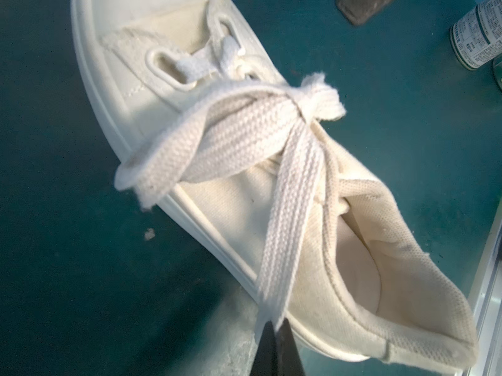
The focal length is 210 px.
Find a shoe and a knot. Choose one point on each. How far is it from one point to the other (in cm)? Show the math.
Shoe: pixel (228, 154), depth ≈ 6.8 cm
Knot: pixel (316, 99), depth ≈ 7.7 cm
Difference in the image plane ≈ 3.7 cm
Depth difference = 7.7 - 6.8 = 0.9 cm
Distance = sqrt(difference in the image plane^2 + depth difference^2) = sqrt(3.7^2 + 0.9^2) = 3.8 cm
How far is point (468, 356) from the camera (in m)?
0.08
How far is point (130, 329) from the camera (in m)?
0.11
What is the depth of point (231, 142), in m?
0.07
